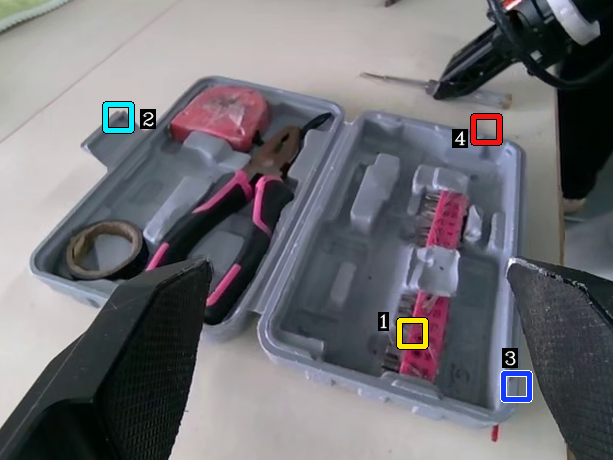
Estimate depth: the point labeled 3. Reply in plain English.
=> In camera coordinates, the point labeled 3 has a depth of 18.6 cm.
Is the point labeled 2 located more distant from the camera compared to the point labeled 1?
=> yes
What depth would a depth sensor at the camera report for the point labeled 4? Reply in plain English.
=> In this image, the depth of the point labeled 4 is roughly 34.0 cm.
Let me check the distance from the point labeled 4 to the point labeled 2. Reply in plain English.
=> As the crow flies, the point labeled 4 to the point labeled 2 is 27.0 cm.
